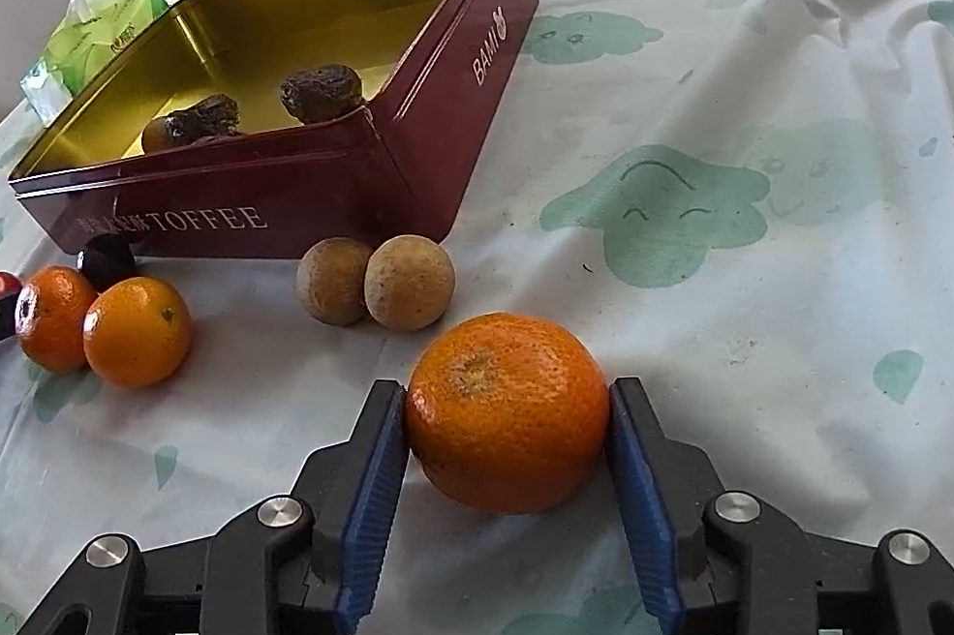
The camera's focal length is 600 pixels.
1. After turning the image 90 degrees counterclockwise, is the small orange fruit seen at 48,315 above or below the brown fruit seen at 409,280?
Below.
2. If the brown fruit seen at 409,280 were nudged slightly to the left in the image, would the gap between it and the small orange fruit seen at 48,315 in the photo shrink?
Yes.
